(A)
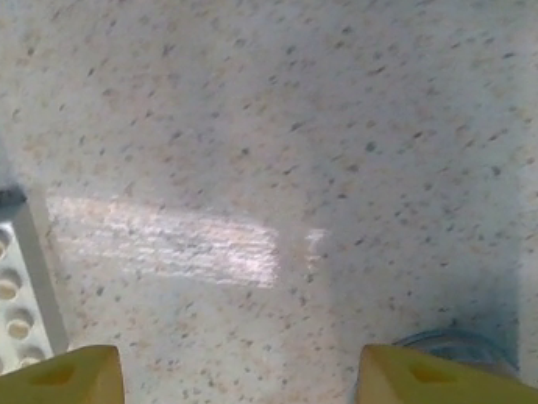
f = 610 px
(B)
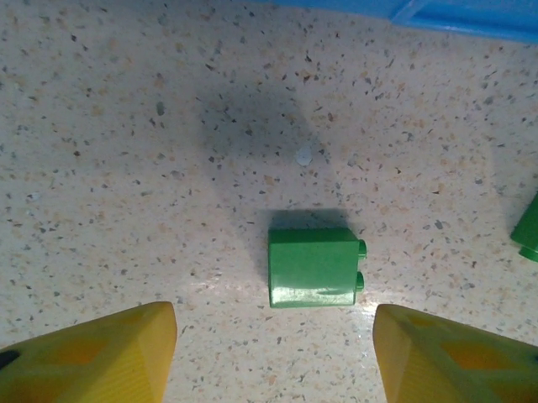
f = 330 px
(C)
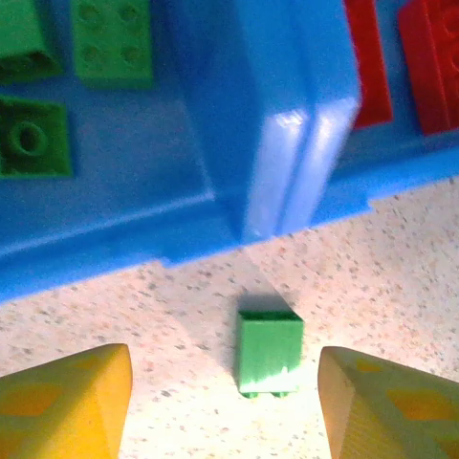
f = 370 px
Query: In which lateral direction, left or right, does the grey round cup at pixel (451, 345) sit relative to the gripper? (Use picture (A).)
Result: right
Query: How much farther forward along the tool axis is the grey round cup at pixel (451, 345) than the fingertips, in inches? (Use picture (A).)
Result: 4.5
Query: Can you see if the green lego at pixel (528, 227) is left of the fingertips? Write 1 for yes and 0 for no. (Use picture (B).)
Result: 0
